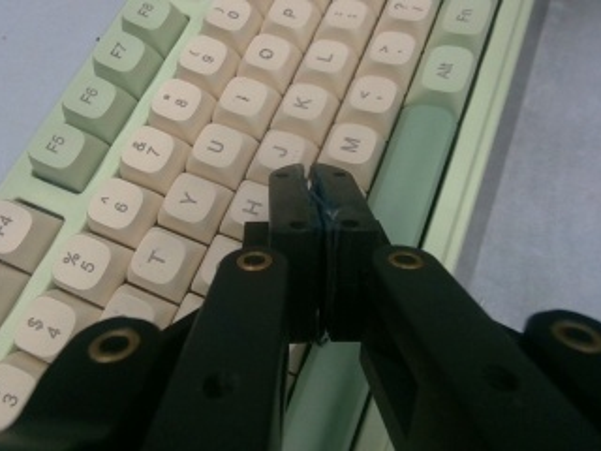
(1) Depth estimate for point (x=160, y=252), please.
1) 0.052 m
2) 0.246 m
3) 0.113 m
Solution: 3
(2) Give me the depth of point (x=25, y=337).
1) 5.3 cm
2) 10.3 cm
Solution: 2
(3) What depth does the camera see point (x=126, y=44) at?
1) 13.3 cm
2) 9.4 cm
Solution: 1
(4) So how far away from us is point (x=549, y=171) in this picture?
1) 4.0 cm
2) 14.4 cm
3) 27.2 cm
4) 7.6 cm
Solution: 2
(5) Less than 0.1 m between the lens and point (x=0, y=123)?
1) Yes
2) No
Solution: 2
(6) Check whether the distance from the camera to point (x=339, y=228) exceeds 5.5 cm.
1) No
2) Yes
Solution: 2
